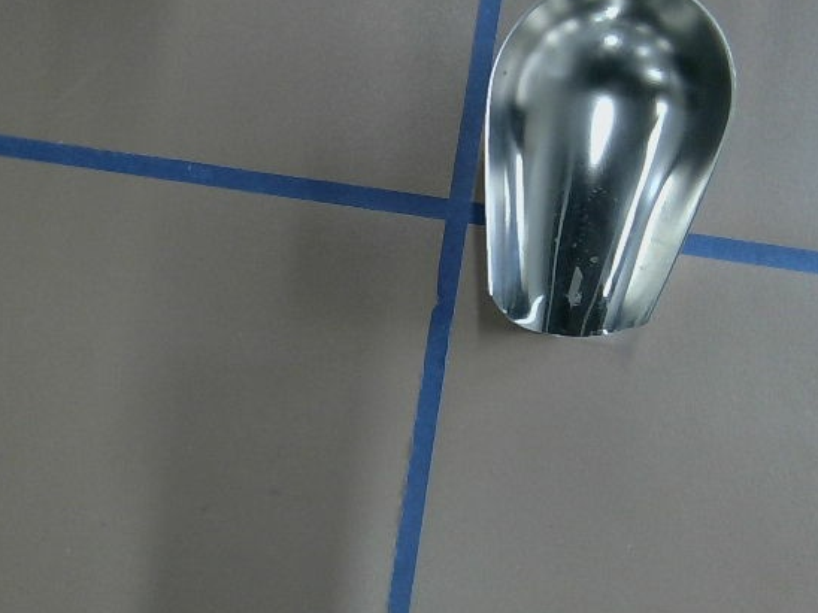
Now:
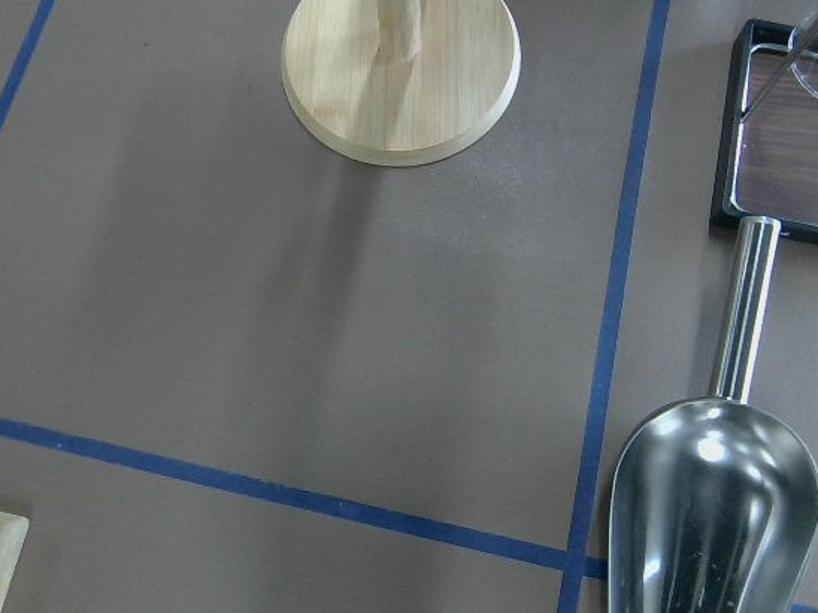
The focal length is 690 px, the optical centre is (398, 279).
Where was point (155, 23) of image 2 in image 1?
out of view
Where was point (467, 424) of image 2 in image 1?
[332, 67]
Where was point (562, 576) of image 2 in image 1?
[444, 225]
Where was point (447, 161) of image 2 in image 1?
out of view
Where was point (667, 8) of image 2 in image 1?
out of view
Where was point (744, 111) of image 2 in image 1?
out of view
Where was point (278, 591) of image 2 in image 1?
[125, 266]
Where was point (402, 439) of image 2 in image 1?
[255, 90]
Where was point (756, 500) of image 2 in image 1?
[658, 107]
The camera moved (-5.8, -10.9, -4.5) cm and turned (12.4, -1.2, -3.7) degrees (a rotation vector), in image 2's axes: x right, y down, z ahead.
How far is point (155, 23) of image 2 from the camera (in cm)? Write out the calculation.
Match in image 1: out of view, so can't triangulate
Depth ≈ 45.5 cm
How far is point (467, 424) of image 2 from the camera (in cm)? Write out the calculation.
Match in image 1: (332, 67)
Lens distortion: small
Without the rotation = (332, 67) rotated by (-12.4, 1.2, 3.7) degrees = (358, 219)
Parallax in y = 219 - 424 = -205 px
Pixels from centre = 219 - 279 = -60 px
Depth = (focal length * move down - pixels from centre * move ahead) / parallax = (690 * (-10.9) - (-60) * (-4.5)) / (-205) = (-7521 - 270) / (-205) = -7791 / (-205) = 38.0 cm
